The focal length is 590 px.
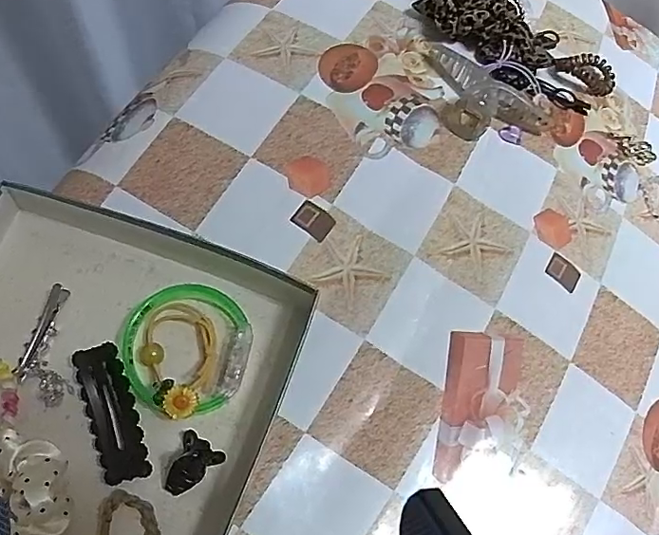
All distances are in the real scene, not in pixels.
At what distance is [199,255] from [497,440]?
0.213 m

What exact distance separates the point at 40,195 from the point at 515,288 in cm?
31.0

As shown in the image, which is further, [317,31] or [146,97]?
[317,31]

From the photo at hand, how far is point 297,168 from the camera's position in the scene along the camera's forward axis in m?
0.391

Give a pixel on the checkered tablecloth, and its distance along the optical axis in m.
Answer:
(551, 361), 0.365 m

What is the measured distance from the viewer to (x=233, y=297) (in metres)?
0.350

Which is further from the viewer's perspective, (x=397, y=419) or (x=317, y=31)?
(x=317, y=31)

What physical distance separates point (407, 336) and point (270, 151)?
15.3 centimetres

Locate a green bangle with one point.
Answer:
[187, 351]

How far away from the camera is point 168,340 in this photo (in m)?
0.334

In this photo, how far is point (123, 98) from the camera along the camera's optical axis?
63.0cm

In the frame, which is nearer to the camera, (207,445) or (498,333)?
(207,445)

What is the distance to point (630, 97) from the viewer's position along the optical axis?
471 mm

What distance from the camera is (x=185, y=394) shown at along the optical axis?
304mm

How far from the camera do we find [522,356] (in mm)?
364

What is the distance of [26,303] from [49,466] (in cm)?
11.2

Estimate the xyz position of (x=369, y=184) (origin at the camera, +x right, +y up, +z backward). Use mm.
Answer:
(28, 56, -395)

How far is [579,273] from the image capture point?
393mm

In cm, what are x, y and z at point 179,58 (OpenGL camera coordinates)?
(-10.9, 16.6, -42.7)
